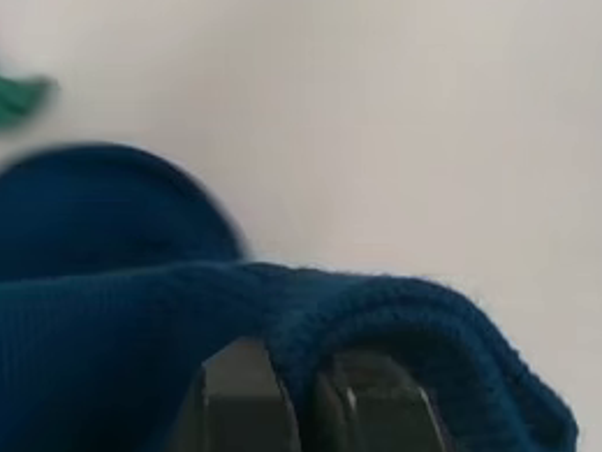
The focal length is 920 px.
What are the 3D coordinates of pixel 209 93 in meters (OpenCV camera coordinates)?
(-0.024, -0.034, 0.239)

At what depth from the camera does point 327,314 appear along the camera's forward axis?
0.296ft

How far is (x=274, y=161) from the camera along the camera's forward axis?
0.775 ft

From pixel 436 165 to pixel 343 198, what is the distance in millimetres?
26

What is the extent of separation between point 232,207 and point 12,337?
12.1 centimetres

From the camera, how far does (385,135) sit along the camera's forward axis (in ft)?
0.79

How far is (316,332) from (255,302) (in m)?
0.02

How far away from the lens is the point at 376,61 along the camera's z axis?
0.811 ft

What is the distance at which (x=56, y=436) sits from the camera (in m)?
0.12

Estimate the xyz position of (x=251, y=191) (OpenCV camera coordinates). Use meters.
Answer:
(-0.013, -0.009, 0.233)

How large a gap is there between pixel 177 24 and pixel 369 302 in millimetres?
166

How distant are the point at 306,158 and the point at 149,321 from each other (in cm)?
12.6

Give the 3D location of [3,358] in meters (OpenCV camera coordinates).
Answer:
(-0.038, 0.017, 0.114)

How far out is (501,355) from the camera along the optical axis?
0.10 meters

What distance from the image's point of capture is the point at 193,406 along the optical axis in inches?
3.03

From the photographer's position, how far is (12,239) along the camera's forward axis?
202 millimetres

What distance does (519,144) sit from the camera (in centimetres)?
24.7
